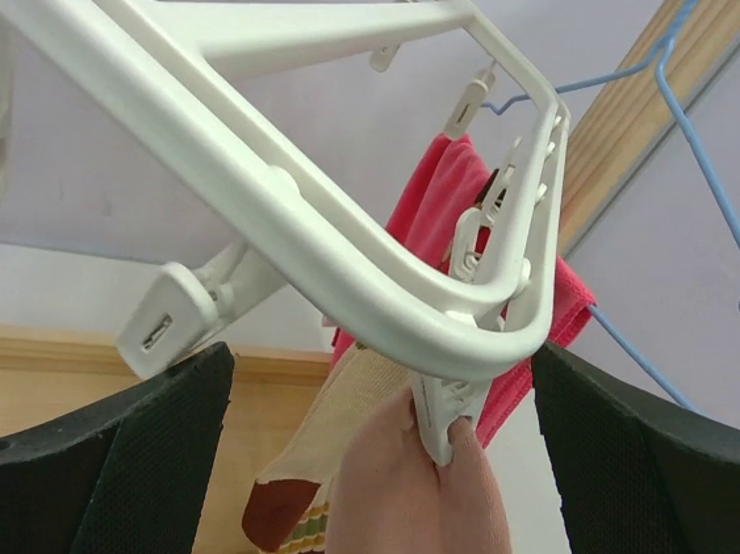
How far away from the viewer does the clip at <444, 418> sit? -> Approx. 14.8 centimetres
Where in the image can you see the pale pink sock? -> <416, 523>
I want to know how far the point at <172, 401> is from the camera. -> Approx. 10.8 centimetres
Any idea how far the point at <697, 410> is from the point at <262, 502>? -> Approx. 62.8 centimetres
